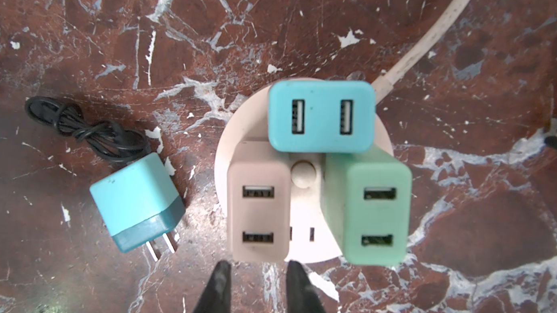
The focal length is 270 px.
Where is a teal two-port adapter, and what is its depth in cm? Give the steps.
Position in the image: (320, 113)
Edge pixels: (267, 115), (374, 117)
Size in the image = sqrt((374 - 267)**2 + (117 - 115)**2) = 107 px
Physical size ~ 4.0 cm
Distance from the camera = focal length * physical size / size in the image = 270 * 4.0 / 107 = 10.1 cm
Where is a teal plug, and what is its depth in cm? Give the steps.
Position in the image: (140, 205)
Edge pixels: (121, 169), (157, 237)
Size in the image = sqrt((157 - 121)**2 + (237 - 169)**2) = 77 px
Physical size ~ 4.4 cm
Distance from the camera = focal length * physical size / size in the image = 270 * 4.4 / 77 = 15.4 cm
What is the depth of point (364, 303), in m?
0.19
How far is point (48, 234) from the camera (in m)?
0.20
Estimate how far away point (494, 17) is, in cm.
16.4
